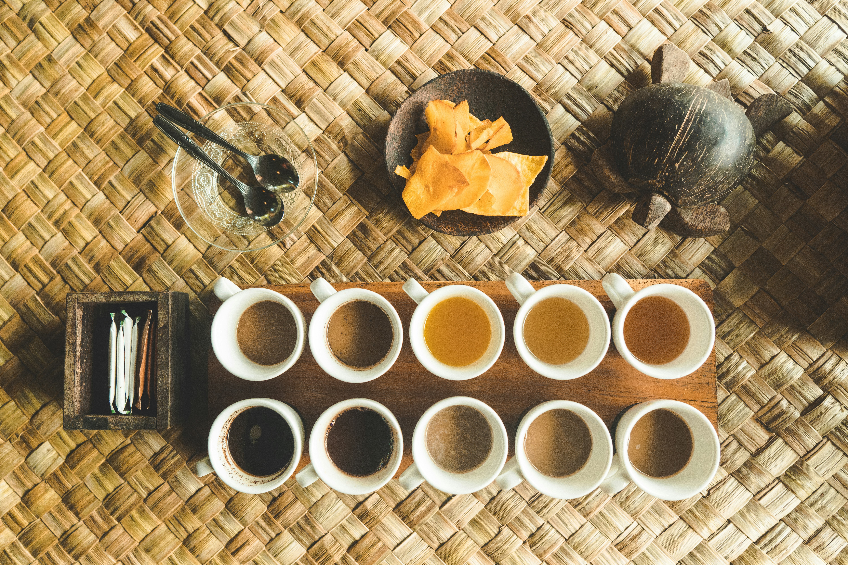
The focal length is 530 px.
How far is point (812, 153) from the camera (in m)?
0.415
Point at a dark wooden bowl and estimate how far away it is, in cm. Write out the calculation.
Position in the image: (482, 106)
Edges: (394, 189), (530, 96)
Size in the image = √((530 − 394)² + (189 − 96)²) = 165 px
Real size ≈ 12.5 cm
Depth = focal length × real size ÷ size in the image = 530 × 12.5 ÷ 165 = 40.2 cm
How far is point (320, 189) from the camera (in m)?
0.424
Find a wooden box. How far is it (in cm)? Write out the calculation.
Position in the image: (97, 359)
Edges: (89, 429), (153, 293)
Size in the image = √((153 − 89)² + (429 − 293)²) = 150 px
Real size ≈ 10.3 cm
Depth = focal length × real size ÷ size in the image = 530 × 10.3 ÷ 150 = 36.4 cm
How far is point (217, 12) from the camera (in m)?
0.430
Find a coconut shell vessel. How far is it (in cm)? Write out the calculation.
Position in the image: (682, 146)
Edges: (635, 221), (727, 80)
Size in the image = √((727 − 635)² + (221 − 80)²) = 168 px
Real size ≈ 11.6 cm
Depth = focal length × real size ÷ size in the image = 530 × 11.6 ÷ 168 = 36.6 cm
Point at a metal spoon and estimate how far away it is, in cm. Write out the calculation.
Position in the image: (261, 164)
Edges: (156, 105), (297, 186)
Size in the image = √((297 − 156)² + (186 − 105)²) = 163 px
Real size ≈ 12.3 cm
Depth = focal length × real size ÷ size in the image = 530 × 12.3 ÷ 163 = 40.0 cm
